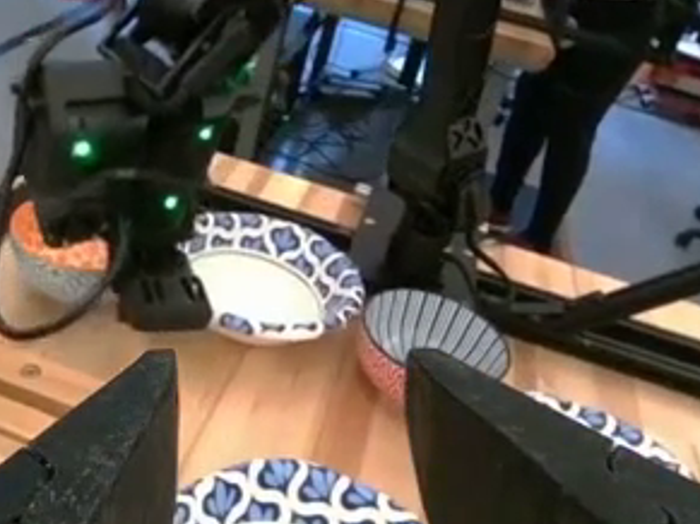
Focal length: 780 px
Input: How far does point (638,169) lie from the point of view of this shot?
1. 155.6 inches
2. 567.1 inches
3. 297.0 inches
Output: 1
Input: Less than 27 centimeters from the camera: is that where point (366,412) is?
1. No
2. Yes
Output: 1
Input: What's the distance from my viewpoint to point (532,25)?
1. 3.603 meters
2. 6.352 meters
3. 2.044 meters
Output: 3
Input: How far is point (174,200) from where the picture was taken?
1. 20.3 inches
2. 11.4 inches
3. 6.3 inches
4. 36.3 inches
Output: 1
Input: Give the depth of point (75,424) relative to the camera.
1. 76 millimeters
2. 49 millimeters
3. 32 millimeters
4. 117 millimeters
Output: 1
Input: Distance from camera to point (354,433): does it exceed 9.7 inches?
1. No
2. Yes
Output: 2
